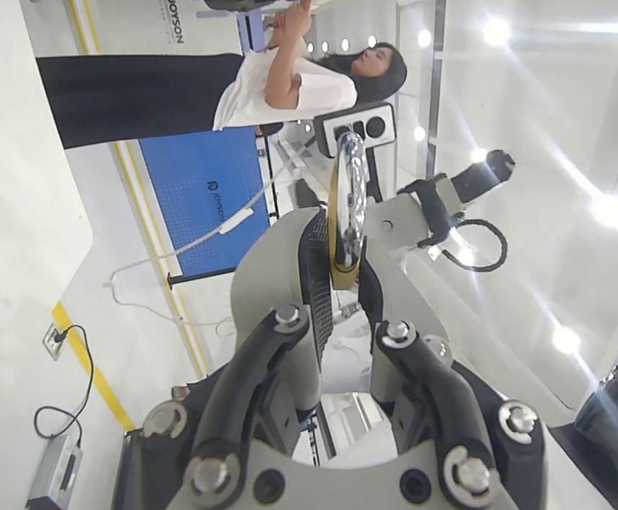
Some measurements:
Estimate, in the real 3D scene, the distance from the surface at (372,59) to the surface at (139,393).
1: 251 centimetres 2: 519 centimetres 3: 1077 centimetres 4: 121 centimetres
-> 1: 251 centimetres
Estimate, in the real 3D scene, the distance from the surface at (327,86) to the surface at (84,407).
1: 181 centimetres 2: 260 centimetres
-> 1: 181 centimetres
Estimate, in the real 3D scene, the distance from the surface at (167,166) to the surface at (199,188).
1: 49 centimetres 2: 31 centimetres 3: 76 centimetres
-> 2: 31 centimetres
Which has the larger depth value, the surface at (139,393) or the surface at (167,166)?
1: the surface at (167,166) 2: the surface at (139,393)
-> 1: the surface at (167,166)
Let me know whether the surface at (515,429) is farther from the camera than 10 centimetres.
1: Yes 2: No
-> 2: No
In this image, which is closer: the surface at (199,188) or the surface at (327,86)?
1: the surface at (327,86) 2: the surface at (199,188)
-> 1: the surface at (327,86)
